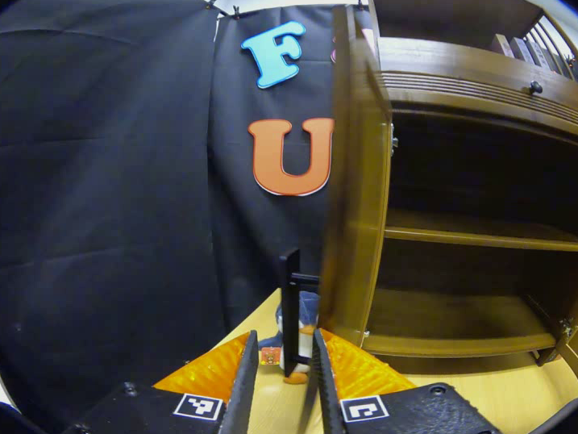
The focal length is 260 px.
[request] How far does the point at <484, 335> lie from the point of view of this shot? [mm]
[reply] 402
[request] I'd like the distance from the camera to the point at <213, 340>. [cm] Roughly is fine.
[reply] 91
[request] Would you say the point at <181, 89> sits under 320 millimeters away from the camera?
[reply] No.
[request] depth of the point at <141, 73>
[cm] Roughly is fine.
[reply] 54
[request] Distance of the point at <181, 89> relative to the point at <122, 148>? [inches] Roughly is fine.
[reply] 11
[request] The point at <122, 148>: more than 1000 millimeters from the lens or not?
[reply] No.
